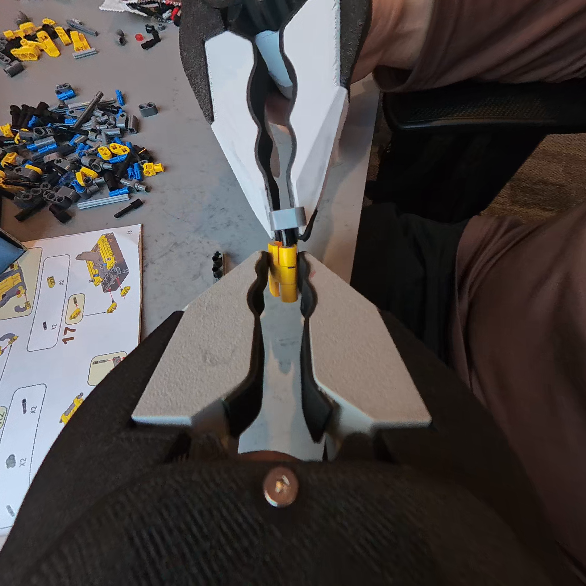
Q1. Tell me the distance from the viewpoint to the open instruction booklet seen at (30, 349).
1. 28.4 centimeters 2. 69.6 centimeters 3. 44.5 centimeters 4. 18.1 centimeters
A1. 4

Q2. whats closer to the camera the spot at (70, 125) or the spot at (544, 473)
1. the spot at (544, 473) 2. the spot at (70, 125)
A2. 1

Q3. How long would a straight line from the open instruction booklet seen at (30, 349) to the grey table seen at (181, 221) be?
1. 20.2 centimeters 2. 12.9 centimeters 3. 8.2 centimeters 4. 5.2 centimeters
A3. 2

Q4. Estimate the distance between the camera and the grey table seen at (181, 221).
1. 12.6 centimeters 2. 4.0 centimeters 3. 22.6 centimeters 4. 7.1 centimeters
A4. 3

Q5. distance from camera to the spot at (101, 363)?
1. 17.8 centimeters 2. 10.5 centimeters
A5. 1

